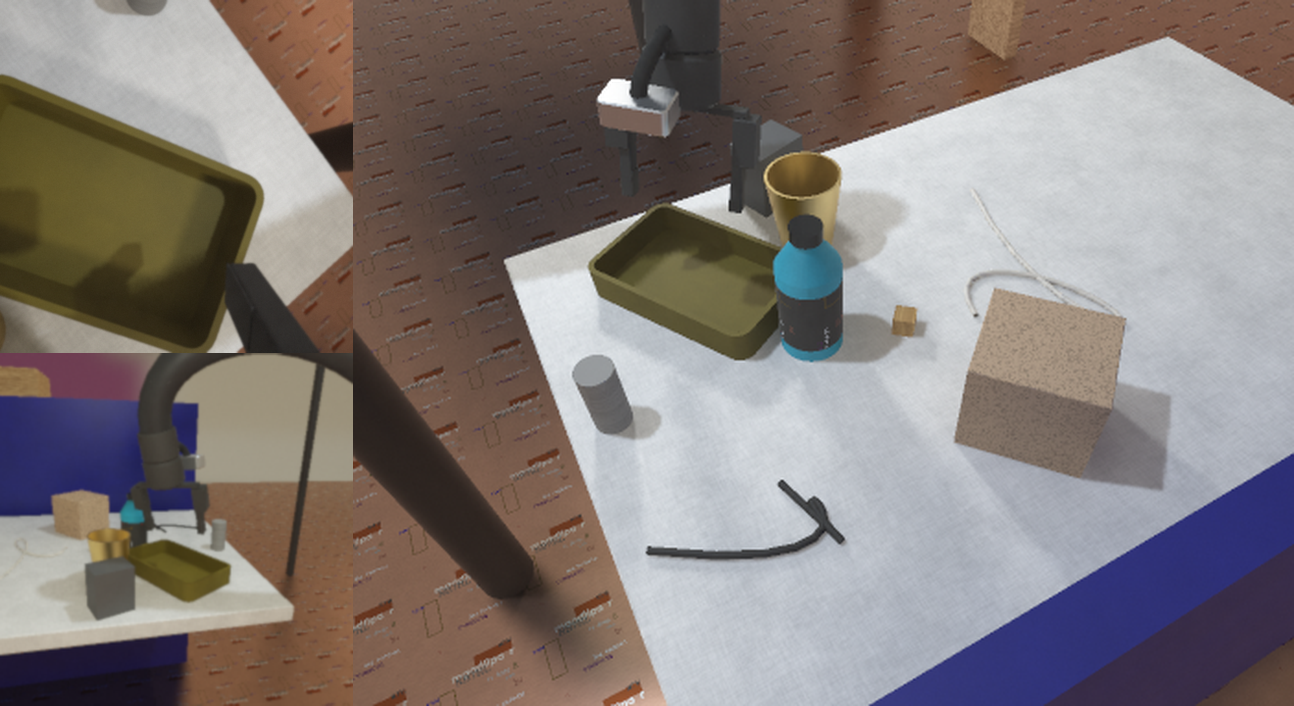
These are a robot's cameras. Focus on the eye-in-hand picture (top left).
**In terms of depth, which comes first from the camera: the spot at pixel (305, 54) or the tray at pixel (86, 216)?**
the tray at pixel (86, 216)

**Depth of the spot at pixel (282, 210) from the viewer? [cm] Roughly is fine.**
23 centimetres

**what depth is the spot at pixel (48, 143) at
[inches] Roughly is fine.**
7 inches

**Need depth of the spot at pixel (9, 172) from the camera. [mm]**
184 millimetres

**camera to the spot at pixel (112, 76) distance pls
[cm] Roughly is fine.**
21 centimetres

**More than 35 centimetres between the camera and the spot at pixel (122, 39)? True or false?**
false

